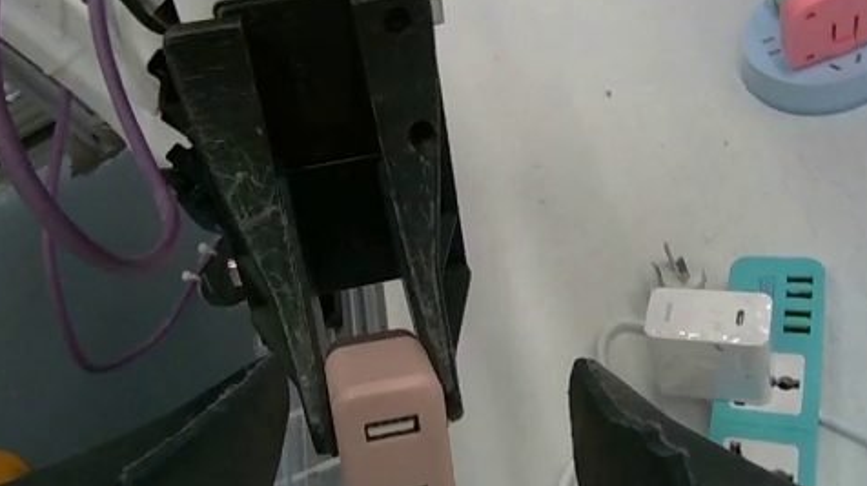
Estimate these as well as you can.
**How far must the arm move sideways so the gripper is aligned with the pinkish-brown USB adapter?**
Looks like 0.4 inches to the left.

**Is the teal power strip rightward of where the gripper currently is?**
yes

**How much further along its pointing direction must the tool tip go to reach the level of the pink USB charger plug @ 844,10?**
12.0 inches more.

**Is the white charger at a distance of less than 18 inches from the tips of the gripper fingers?**
yes

**how much further does the gripper need to advance to be level with the teal power strip**
3.3 inches from the fingertips.

**left or right of the gripper, the pink USB charger plug @ 844,10?**
Right, that's it.

